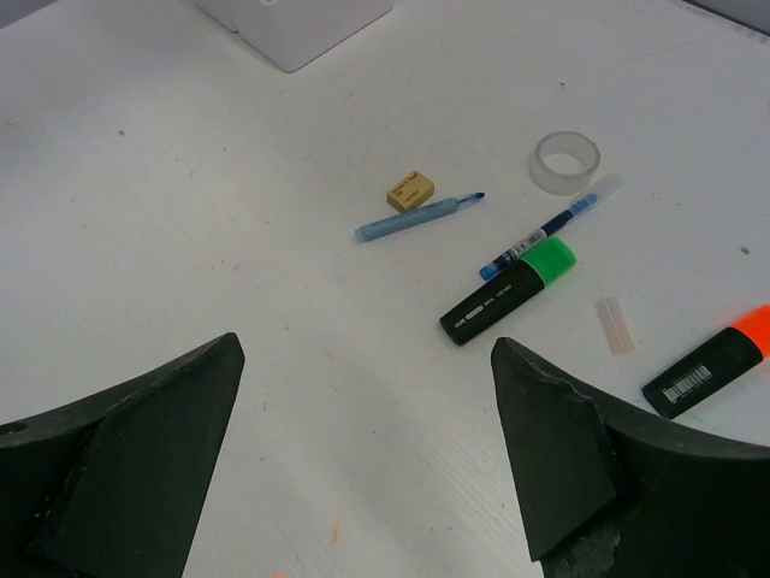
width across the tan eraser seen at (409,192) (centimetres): 2.5
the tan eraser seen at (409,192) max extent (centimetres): 3.6
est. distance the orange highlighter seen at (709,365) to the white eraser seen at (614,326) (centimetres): 5.8
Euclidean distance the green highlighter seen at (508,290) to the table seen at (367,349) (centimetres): 10.3
